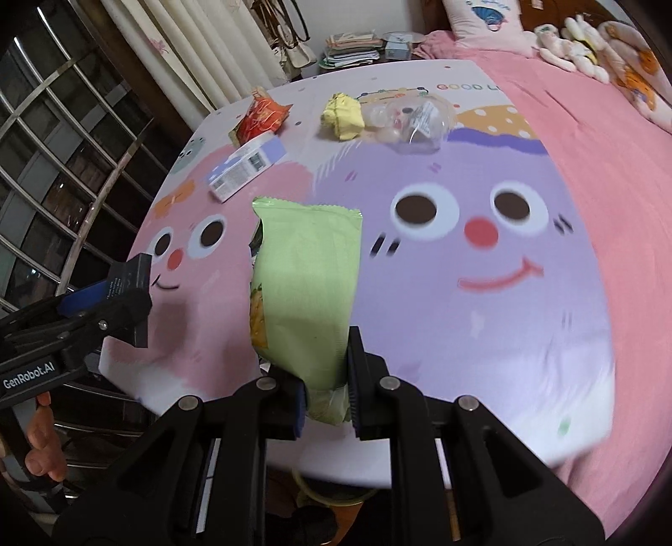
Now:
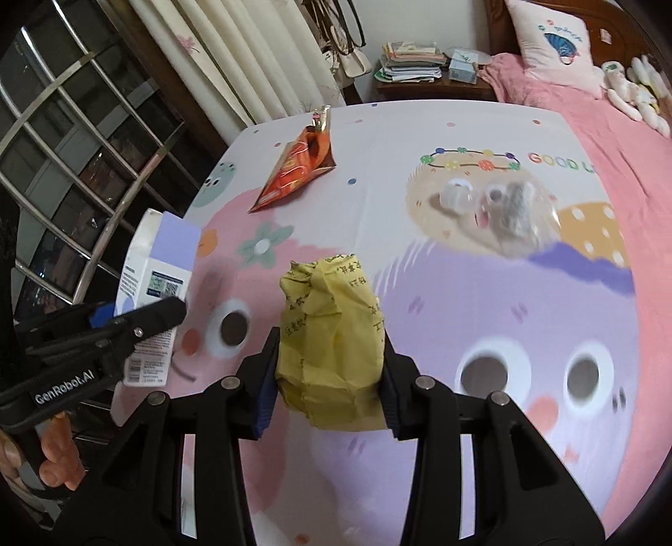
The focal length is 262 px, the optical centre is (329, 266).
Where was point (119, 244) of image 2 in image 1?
[101, 225]
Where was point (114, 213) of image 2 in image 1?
[96, 198]
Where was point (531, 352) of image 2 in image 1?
[451, 190]
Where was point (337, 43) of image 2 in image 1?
[284, 40]
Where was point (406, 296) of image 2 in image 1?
[342, 174]
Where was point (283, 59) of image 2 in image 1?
[238, 55]
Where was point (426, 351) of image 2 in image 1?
[363, 201]
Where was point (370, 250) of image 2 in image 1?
[313, 156]
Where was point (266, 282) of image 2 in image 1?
[236, 196]
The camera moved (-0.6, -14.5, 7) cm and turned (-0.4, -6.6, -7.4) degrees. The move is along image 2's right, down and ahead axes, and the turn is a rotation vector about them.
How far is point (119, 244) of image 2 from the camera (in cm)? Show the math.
Match in image 1: (101, 225)
Lens distortion: too large to triangulate
Depth by eye ≈ 56.7 cm
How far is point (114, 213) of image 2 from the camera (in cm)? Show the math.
Match in image 1: (96, 198)
Lens distortion: too large to triangulate
Depth by eye ≈ 53.4 cm
